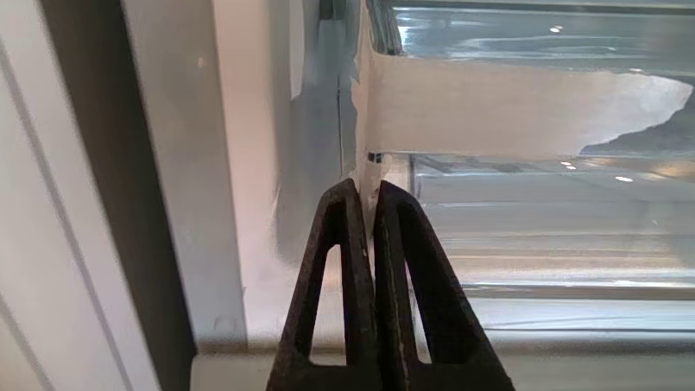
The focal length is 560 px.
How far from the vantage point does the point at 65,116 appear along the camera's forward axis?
228 mm

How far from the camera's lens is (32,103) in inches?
8.84

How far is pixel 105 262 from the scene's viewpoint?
283 millimetres

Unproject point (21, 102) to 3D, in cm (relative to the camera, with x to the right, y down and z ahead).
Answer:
(-13.5, -3.9, 22.3)

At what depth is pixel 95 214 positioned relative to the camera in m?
0.262

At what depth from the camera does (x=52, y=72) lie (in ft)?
0.705

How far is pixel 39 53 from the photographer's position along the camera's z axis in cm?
21.0

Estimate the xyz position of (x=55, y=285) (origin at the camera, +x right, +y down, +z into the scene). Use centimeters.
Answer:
(-15.6, 4.8, 28.7)

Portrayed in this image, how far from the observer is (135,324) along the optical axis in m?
0.314

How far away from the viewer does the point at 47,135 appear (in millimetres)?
235

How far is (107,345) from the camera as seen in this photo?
12.88 inches

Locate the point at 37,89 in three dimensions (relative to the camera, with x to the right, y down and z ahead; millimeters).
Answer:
(-126, -43, 221)
